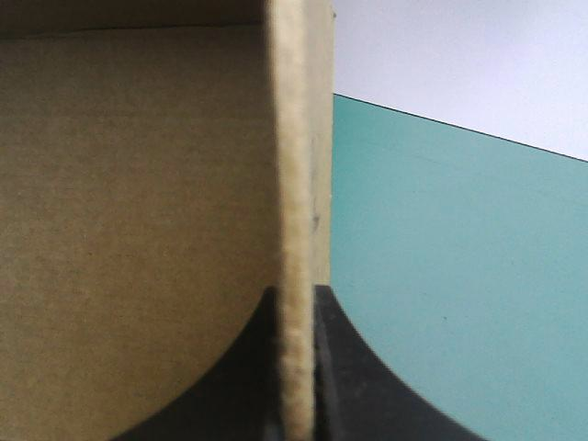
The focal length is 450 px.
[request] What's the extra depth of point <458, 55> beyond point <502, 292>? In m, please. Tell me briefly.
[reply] The distance from the camera to point <458, 55> exceeds that to point <502, 292> by 0.132 m.
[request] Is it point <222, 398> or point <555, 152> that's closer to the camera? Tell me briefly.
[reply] Looking at point <222, 398> and point <555, 152>, the camera sits closer to point <222, 398>.
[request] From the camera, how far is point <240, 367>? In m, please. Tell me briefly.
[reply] In this image, the depth of point <240, 367> is roughly 0.080 m.
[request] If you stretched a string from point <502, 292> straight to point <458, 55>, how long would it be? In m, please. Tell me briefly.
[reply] A straight line from point <502, 292> to point <458, 55> would be 0.294 m long.
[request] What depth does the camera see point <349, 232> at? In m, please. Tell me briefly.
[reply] Point <349, 232> sits 0.466 m from the camera.
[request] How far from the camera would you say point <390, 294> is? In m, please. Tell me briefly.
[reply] In this image, the depth of point <390, 294> is roughly 0.434 m.
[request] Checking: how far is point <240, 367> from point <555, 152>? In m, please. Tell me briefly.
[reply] The 3D distance between point <240, 367> and point <555, 152> comes to 0.511 m.
